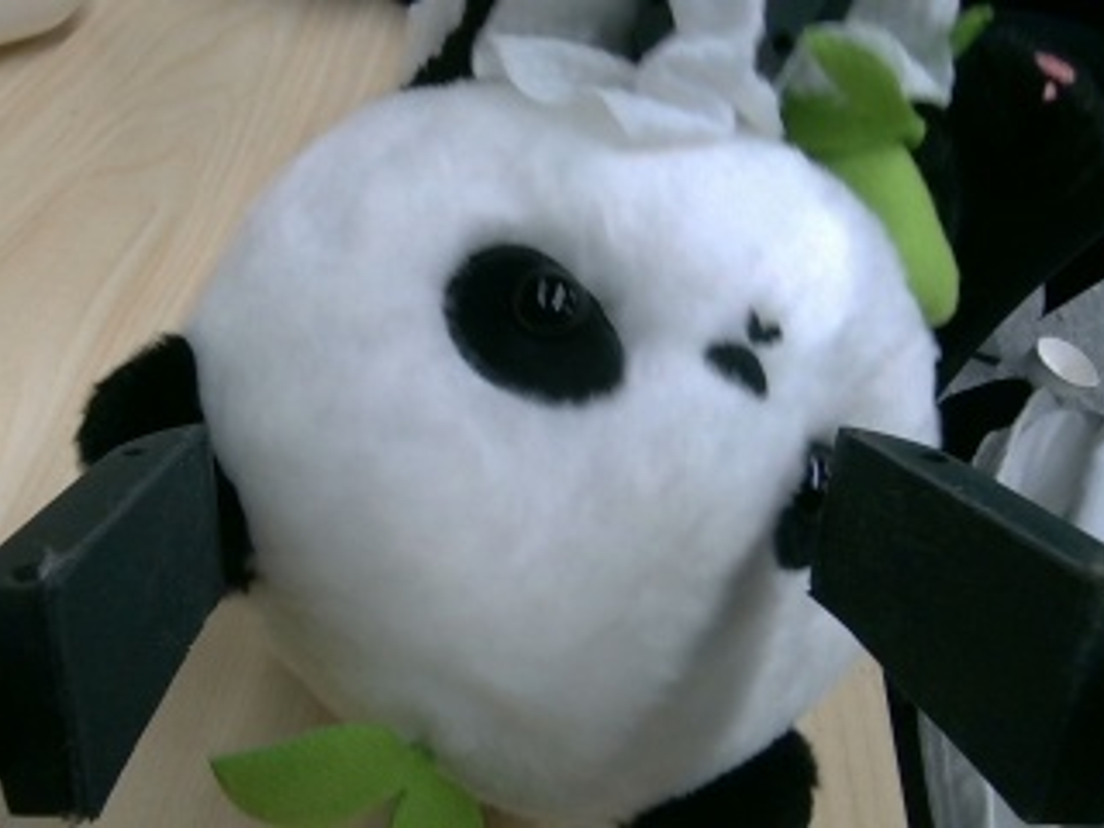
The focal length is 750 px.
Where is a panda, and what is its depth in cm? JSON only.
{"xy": [557, 319], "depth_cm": 9.9}
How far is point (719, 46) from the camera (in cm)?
11.2
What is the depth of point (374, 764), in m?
0.10
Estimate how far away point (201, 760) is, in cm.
14.8
